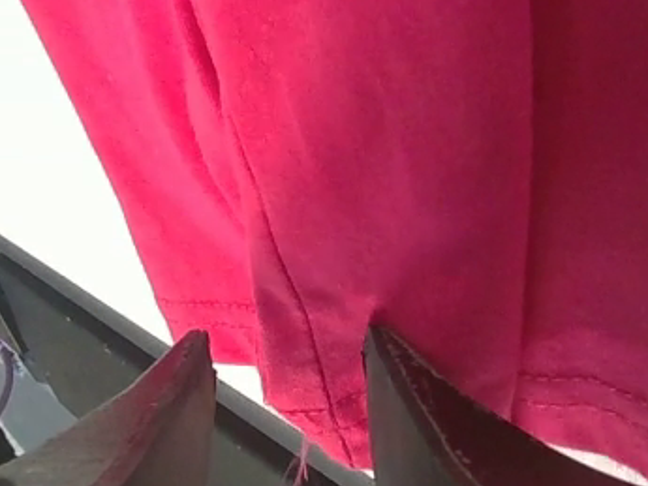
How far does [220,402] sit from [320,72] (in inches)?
8.70

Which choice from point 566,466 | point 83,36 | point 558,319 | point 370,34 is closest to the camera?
point 566,466

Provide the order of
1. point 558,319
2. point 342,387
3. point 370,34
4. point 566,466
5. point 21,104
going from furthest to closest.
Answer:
point 21,104 → point 342,387 → point 558,319 → point 370,34 → point 566,466

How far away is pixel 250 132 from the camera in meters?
0.126

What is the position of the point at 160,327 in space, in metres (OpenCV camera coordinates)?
(-0.066, 0.034, 0.290)

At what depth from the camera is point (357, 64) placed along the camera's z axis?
107 mm

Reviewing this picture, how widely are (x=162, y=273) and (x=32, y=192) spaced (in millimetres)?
127

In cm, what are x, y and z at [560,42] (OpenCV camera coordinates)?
(3.0, -2.6, 9.6)

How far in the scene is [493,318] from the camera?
12.7 cm

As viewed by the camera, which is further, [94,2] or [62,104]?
[62,104]

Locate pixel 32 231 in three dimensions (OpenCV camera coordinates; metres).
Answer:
(-0.140, -0.005, 0.346)

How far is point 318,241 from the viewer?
0.136 m

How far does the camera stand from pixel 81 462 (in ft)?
0.262

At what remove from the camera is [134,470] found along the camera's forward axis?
77 mm

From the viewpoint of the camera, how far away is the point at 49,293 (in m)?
0.402

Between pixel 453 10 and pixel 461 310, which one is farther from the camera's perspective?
pixel 461 310

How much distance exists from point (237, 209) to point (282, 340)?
0.098 ft

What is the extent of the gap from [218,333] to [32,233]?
17.8 cm

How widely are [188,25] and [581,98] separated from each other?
0.075 metres

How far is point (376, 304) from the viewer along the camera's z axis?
139mm

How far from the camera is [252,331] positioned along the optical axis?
0.203 metres

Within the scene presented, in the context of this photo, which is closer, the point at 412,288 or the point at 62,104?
the point at 412,288

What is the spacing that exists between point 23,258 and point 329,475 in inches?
9.09
